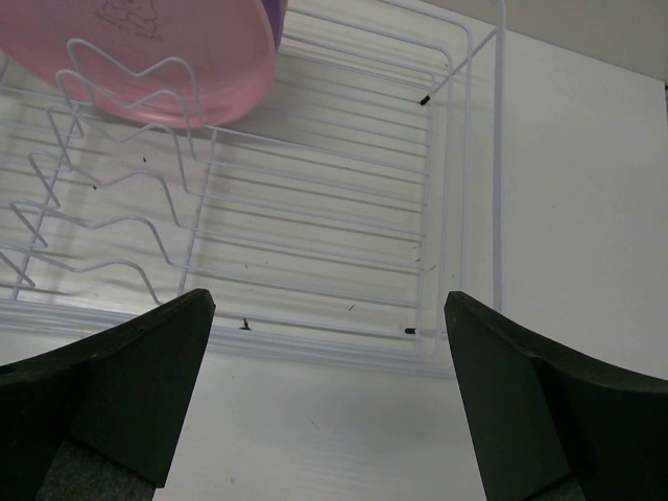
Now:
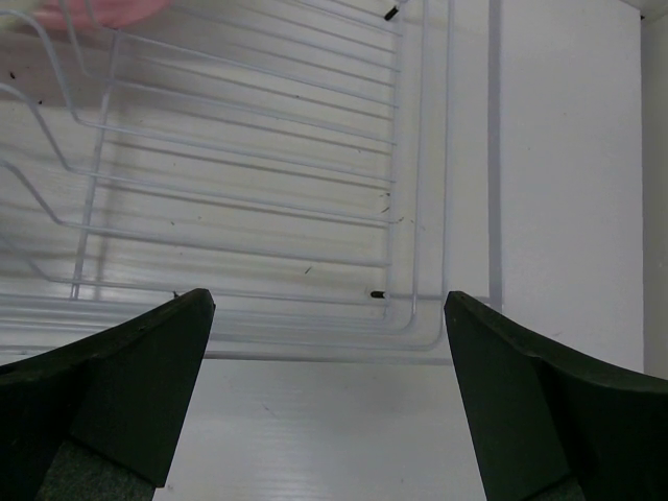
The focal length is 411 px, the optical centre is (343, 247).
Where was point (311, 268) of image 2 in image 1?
[354, 306]
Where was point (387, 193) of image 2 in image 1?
[419, 245]
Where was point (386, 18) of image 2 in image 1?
[421, 103]
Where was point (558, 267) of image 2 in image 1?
[583, 314]
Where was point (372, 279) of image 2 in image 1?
[406, 317]
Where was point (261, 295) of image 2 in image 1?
[312, 325]
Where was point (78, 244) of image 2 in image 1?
[180, 280]
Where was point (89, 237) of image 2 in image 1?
[187, 275]
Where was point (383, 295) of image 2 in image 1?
[415, 331]
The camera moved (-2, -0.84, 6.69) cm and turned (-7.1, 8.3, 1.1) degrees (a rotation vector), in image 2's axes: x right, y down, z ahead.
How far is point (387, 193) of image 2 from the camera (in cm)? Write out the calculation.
In image 1: (419, 245)
Lens distortion: small
Corrected for the turn = (419, 245) rotated by (7.1, -8.3, -1.1) degrees = (358, 193)
Shift in x = 358 − 387 = -29 px
Pixels from centre = 358 − 343 = 15 px
Depth = (focal length × move right − pixels from centre × move ahead) / shift = (411 × (-2) − 15 × 6.69) / (-29) = (-822 − 100.35) / (-29) = -922.35 / (-29) = 31.8 cm
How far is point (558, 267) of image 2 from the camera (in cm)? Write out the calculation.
In image 1: (583, 314)
Lens distortion: small
Corrected for the turn = (583, 314) rotated by (7.1, -8.3, -1.1) degrees = (507, 256)
Shift in x = 507 − 558 = -51 px
Pixels from centre = 507 − 343 = 164 px
Depth = (focal length × move right − pixels from centre × move ahead) / shift = (411 × (-2) − 164 × 6.69) / (-51) = (-822 − 1097.16) / (-51) = -1919.16 / (-51) = 37.6 cm
